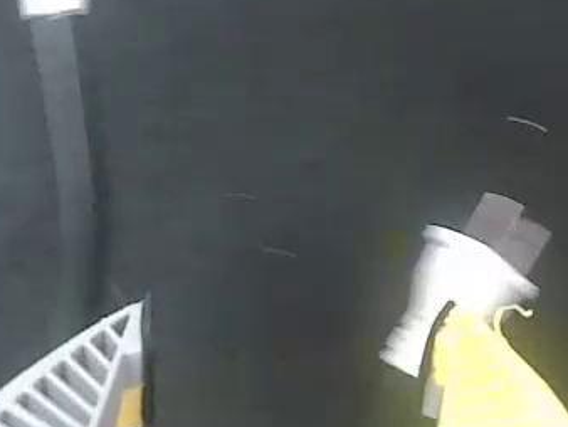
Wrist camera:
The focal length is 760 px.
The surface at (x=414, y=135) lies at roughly 22.6 cm from the camera.
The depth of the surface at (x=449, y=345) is 12.3 cm.
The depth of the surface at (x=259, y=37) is 22.4 cm.
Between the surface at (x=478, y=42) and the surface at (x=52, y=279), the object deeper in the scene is the surface at (x=478, y=42).
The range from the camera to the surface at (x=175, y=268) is 20.5 cm.
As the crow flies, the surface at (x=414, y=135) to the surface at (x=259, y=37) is 5.3 cm.
